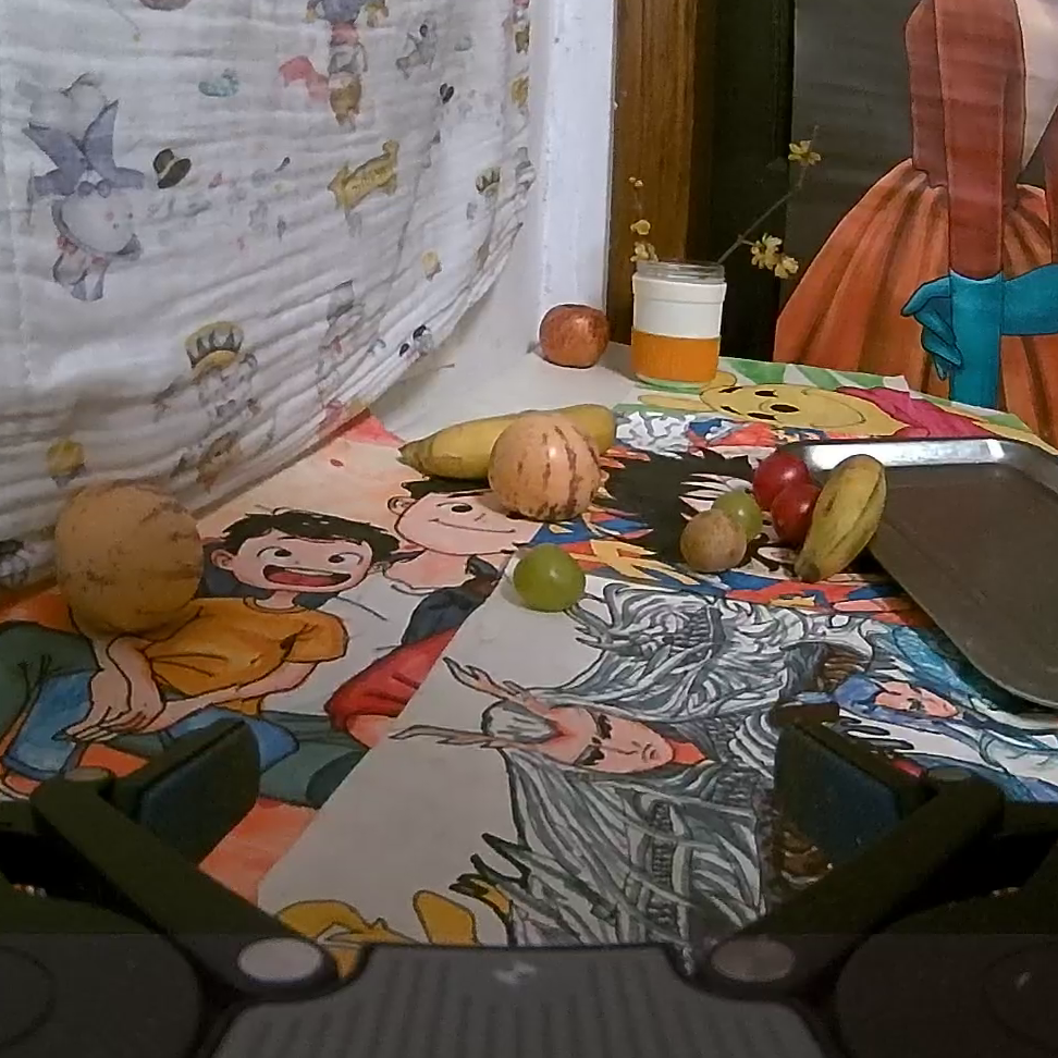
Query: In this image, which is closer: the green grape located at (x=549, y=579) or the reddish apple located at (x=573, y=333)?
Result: The green grape
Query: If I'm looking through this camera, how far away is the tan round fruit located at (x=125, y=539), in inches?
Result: 9.2 inches
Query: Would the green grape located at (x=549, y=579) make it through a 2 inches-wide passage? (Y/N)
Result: Y
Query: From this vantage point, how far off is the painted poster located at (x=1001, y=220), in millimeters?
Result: 809 millimeters
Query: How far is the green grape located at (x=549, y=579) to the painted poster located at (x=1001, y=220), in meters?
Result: 0.874 meters
